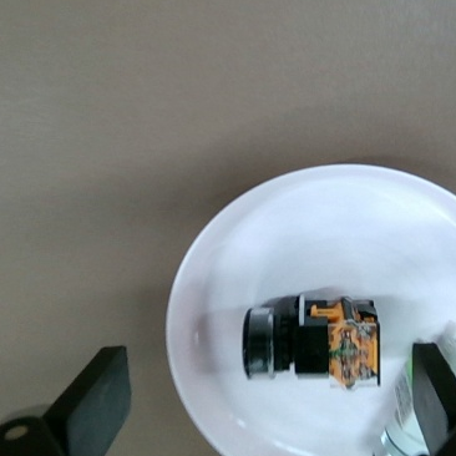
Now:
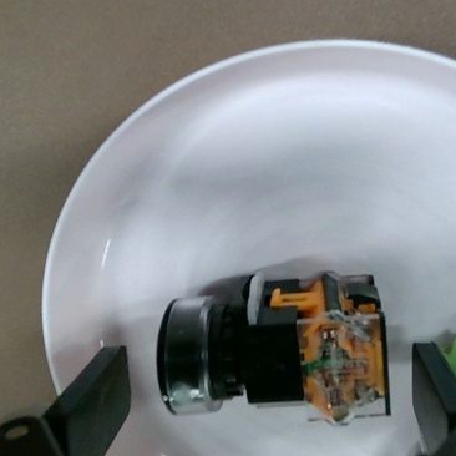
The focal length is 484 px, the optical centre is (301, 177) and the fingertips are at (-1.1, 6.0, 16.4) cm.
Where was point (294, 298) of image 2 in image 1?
[325, 311]
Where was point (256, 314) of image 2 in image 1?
[303, 319]
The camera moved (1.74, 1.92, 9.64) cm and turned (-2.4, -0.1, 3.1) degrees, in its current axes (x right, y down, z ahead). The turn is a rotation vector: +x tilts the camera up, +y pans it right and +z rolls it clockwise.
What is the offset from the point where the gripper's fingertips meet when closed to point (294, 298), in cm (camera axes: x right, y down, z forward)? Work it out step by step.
Match in image 1: (325, 311)
Lens distortion: small
Without the rotation = (325, 311) rotated by (2.4, 0.1, -3.1) degrees = (332, 288)
Shift in x = 332 − 294 = 38 px
Pixels from centre = 332 − 301 = 31 px
Depth = (focal length × move right − pixels from centre × move ahead) ÷ shift = (484 × 1.74 − 31 × 9.64) ÷ 38 = (842.16 − 298.84) ÷ 38 = 543.32 ÷ 38 = 14.3 cm
Right of the camera = (x − centre x) × depth ÷ focal length = (294 − 301) × 14.3 ÷ 484 = -0.2 cm
Down from the camera = (y − centre y) × depth ÷ focal length = (298 − 177) × 14.3 ÷ 484 = 3.6 cm
Offset = (right, down, depth) − fingertips = (-0.2, 3.6, 14.3) − (-1.1, 6.0, 16.4) = (0.9, -2.4, -2.1) cm
Between the fingers? no
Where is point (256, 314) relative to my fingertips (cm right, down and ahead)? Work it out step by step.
Match in image 1: (303, 319)
Lens distortion: small
Without the rotation = (303, 319) rotated by (2.4, 0.1, -3.1) degrees = (311, 297)
Shift in x = 311 − 256 = 55 px
Pixels from centre = 311 − 301 = 10 px
Depth = (focal length × move right − pixels from centre × move ahead) ÷ shift = (484 × 1.74 − 10 × 9.64) ÷ 55 = (842.16 − 96.4) ÷ 55 = 745.76 ÷ 55 = 13.6 cm
Right of the camera = (x − centre x) × depth ÷ focal length = (256 − 301) × 13.6 ÷ 484 = -1.3 cm
Down from the camera = (y − centre y) × depth ÷ focal length = (314 − 177) × 13.6 ÷ 484 = 3.8 cm
Offset = (right, down, depth) − fingertips = (-1.3, 3.8, 13.6) − (-1.1, 6.0, 16.4) = (-0.2, -2.2, -2.8) cm
Between the fingers? no
